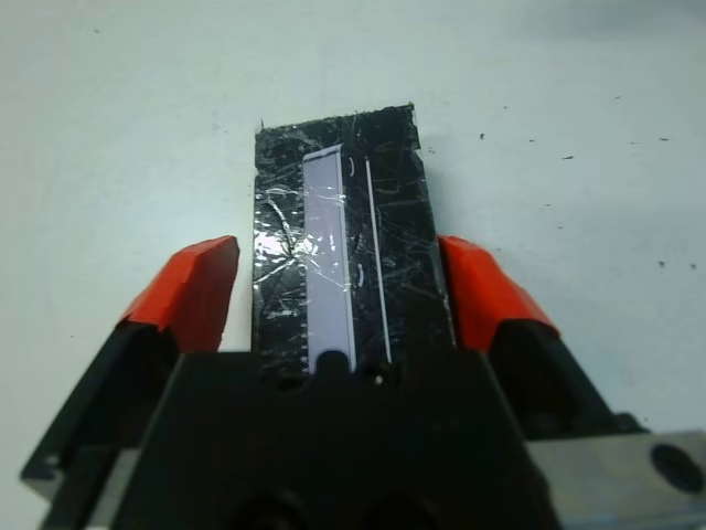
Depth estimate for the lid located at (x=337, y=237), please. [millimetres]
Roughly 108 mm.
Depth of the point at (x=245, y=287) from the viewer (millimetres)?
It's roughly 150 mm from the lens.
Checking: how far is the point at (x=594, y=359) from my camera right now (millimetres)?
117 mm or so.
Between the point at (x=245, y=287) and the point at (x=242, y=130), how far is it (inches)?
About 3.3 in.
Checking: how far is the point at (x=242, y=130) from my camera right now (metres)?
0.170 m.
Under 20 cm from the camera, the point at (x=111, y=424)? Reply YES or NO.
YES
